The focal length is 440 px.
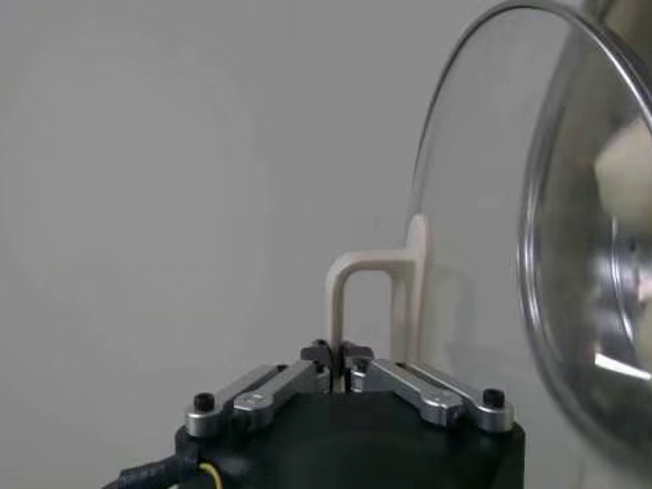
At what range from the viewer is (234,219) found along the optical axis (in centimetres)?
55.3

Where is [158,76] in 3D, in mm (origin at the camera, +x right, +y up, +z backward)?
(-206, 206, -529)

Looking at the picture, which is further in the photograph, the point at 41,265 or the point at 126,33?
the point at 41,265

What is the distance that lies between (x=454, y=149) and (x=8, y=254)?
592 millimetres

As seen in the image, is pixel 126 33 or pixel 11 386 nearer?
pixel 126 33

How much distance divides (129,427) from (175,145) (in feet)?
1.294

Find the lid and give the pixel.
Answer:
(488,173)

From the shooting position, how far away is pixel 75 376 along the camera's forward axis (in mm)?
590

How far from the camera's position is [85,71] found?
53.0cm

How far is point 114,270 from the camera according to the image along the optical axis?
1.858ft

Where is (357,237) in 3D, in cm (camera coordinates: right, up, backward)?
(3.9, 0.9, -55.1)

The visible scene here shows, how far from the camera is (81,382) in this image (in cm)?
58.9

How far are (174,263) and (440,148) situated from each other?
36.3cm

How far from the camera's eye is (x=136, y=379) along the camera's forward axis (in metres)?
0.587

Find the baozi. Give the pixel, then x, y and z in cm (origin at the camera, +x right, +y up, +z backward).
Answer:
(638,170), at (19.8, 4.7, -28.1)

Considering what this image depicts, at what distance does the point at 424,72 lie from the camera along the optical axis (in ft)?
1.701

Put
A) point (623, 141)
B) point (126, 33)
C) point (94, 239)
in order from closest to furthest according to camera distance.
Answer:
1. point (623, 141)
2. point (126, 33)
3. point (94, 239)

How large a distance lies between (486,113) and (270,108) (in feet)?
0.834

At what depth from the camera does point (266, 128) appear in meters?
0.534
